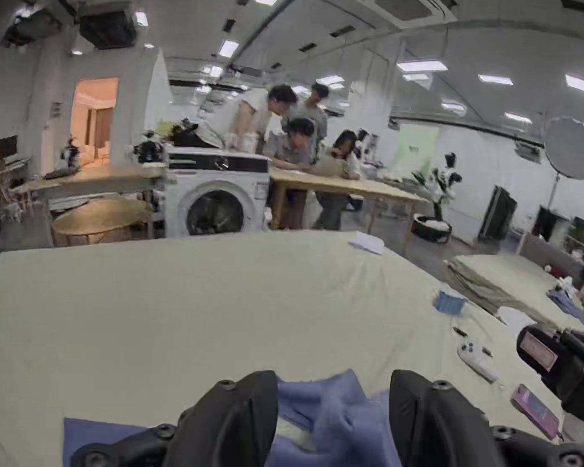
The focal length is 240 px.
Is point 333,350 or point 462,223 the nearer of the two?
point 333,350

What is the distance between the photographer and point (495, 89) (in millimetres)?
4390

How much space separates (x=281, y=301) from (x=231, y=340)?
17.0cm

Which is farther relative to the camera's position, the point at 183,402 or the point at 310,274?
the point at 310,274

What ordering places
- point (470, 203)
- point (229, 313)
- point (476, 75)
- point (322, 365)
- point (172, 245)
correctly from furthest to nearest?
point (476, 75) > point (470, 203) > point (172, 245) > point (229, 313) > point (322, 365)

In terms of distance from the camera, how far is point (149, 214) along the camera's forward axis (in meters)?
1.419

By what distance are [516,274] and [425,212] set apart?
279.7cm

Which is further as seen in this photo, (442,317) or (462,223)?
(462,223)

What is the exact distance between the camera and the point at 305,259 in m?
0.795

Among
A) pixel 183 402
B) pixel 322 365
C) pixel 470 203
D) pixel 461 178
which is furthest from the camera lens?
pixel 470 203

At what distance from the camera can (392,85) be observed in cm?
581.8

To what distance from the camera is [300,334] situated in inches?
17.94

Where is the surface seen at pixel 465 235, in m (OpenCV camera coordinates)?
(3.318, -0.056, 3.841)

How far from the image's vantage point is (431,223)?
11.454ft

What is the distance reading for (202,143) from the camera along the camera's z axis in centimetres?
182.8

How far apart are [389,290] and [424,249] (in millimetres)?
2830

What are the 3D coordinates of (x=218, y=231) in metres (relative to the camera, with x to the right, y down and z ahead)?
(-0.444, -0.020, 1.424)

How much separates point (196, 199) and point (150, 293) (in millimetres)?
849

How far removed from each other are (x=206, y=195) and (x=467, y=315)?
4.381ft

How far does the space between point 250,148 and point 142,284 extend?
41.41 inches

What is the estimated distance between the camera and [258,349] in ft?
1.317

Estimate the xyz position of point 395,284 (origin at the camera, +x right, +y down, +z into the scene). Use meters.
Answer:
(0.332, 0.162, 0.714)

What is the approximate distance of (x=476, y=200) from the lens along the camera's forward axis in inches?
146.61
